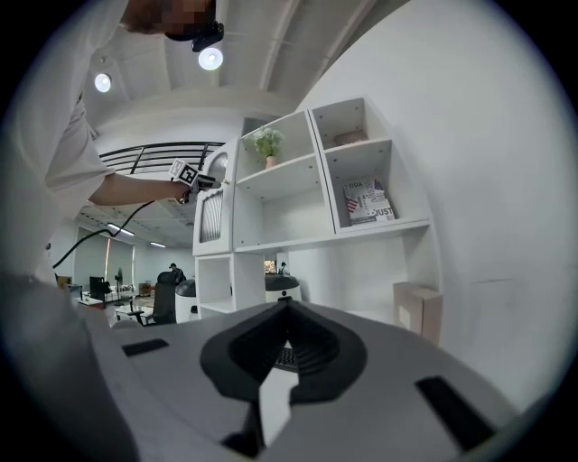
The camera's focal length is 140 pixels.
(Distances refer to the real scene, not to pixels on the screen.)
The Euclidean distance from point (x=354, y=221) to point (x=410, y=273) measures 12.9in.
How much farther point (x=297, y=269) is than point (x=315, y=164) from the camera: 49.8in.
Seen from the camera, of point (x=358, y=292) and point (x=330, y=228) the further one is point (x=358, y=292).
